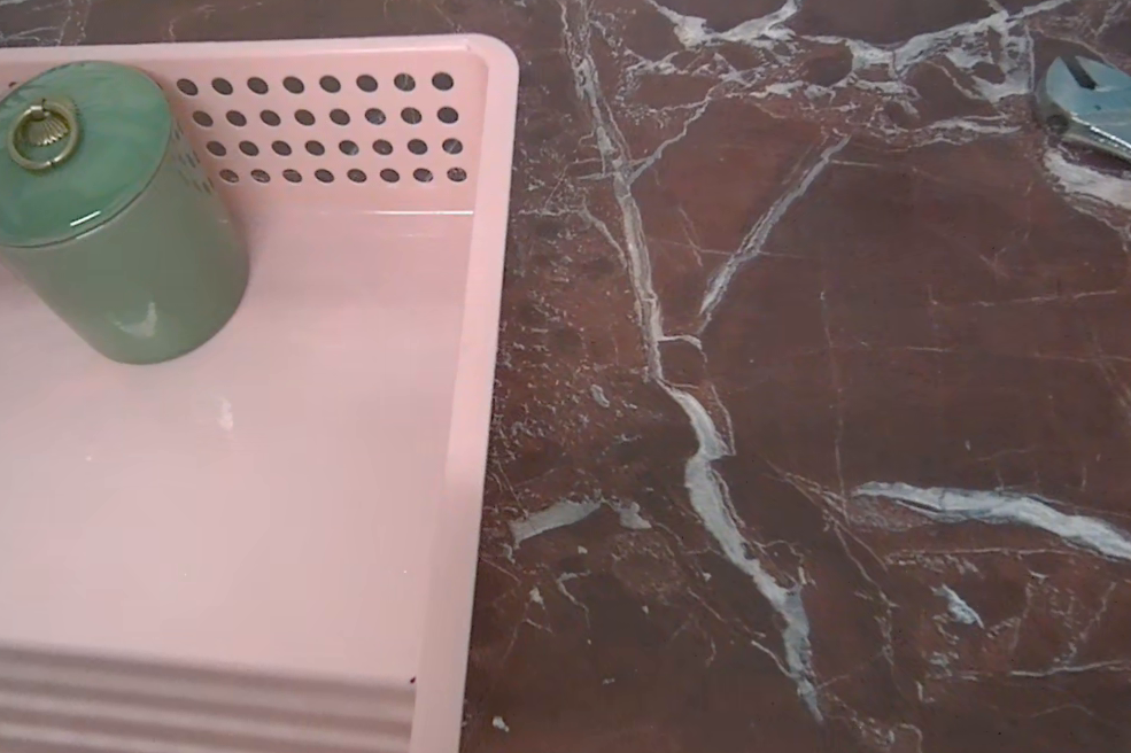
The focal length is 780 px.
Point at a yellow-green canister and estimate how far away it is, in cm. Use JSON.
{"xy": [80, 186], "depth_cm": 25.9}
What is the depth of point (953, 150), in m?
0.340
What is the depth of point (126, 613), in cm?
28.0
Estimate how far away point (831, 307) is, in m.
0.310
